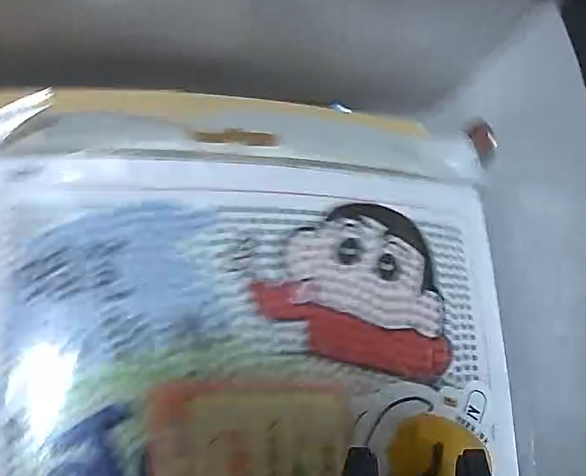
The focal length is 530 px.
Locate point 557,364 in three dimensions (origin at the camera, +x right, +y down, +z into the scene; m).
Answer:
(0.085, 0.040, 0.152)

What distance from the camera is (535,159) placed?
0.172 m

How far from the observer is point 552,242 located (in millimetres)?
161

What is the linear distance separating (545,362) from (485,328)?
0.024 metres

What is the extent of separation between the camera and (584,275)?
146 millimetres

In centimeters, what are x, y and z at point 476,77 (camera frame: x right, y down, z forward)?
(7.5, -7.1, 21.1)

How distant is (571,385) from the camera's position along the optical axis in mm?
145

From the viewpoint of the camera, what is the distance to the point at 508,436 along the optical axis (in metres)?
0.158

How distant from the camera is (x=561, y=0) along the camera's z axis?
160mm

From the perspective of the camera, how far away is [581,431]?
138 mm

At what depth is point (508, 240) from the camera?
183 mm

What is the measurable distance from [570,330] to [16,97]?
0.203 m

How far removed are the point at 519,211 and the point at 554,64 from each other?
0.185ft

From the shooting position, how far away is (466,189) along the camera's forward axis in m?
0.196

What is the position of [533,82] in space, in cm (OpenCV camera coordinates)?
(8.5, -6.1, 17.6)
